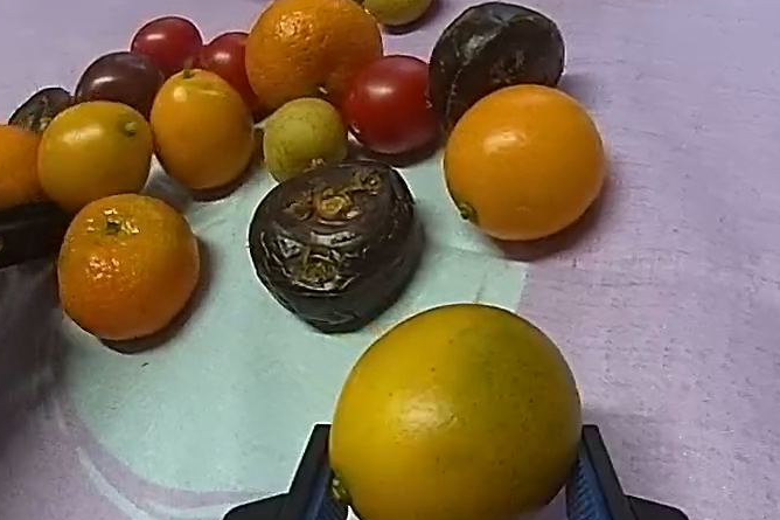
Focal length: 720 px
With x increasing toward the image's left edge, which of the cherry tomato near (x=385, y=108) or the smooth orange near (x=522, y=166) has the smaller x?
the smooth orange
If the cherry tomato near (x=385, y=108) were pushed sideways until it fit snugly against the smooth orange near (x=522, y=166), which way would it travel in the photo, left or right?
right
